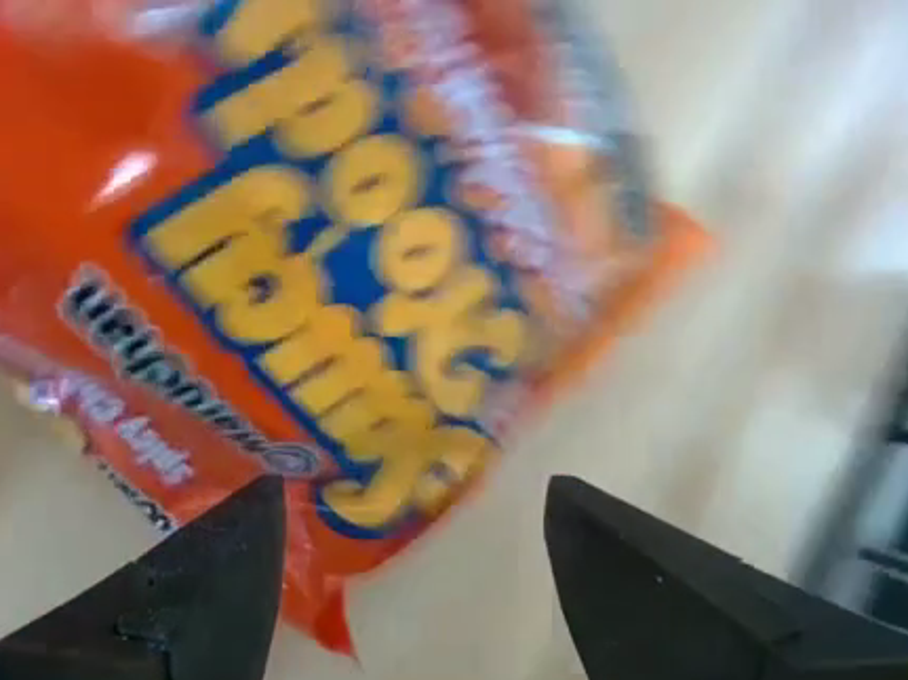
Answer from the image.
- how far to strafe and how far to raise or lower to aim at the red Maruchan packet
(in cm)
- 2.1 centimeters left, 4.5 centimeters up
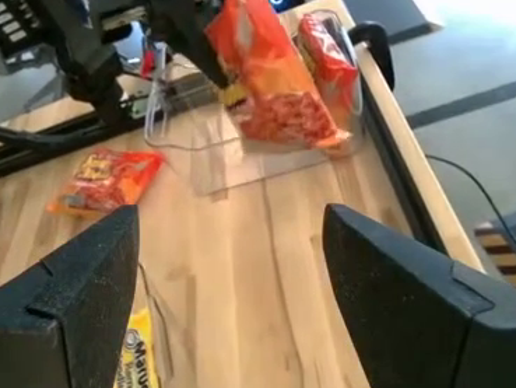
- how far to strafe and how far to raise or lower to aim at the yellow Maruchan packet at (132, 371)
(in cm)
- 7.2 centimeters left, 28.0 centimeters down
